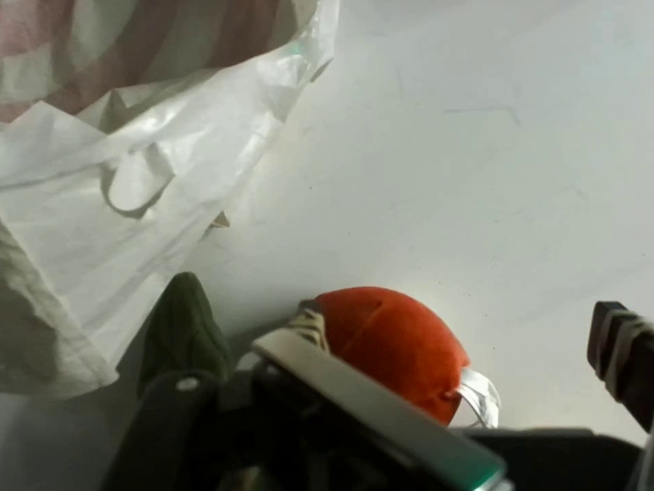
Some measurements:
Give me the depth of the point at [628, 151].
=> 24.4 cm.
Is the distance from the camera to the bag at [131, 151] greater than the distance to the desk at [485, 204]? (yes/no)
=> No.
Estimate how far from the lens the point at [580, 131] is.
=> 24.4 cm.
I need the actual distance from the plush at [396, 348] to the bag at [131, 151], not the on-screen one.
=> 11.7 cm.
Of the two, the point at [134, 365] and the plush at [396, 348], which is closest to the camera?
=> The plush at [396, 348].
